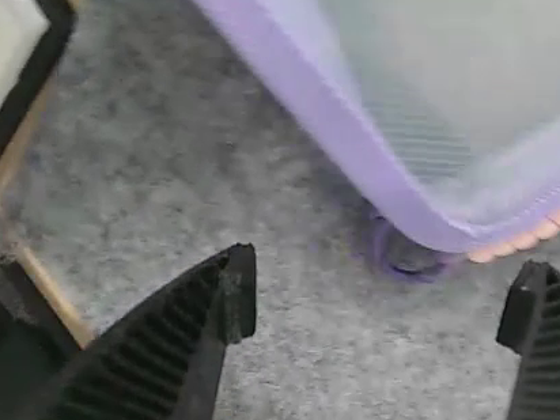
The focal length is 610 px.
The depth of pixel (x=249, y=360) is 18.7 centimetres.
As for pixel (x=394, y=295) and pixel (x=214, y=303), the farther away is pixel (x=394, y=295).
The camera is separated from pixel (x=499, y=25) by 13.5 centimetres.
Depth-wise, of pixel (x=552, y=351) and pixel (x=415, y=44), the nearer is pixel (x=552, y=351).
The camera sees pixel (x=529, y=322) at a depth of 10.4 centimetres.
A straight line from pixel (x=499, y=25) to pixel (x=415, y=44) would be 1.9 centimetres long.
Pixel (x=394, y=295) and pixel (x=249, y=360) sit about 4.9 centimetres from each other.
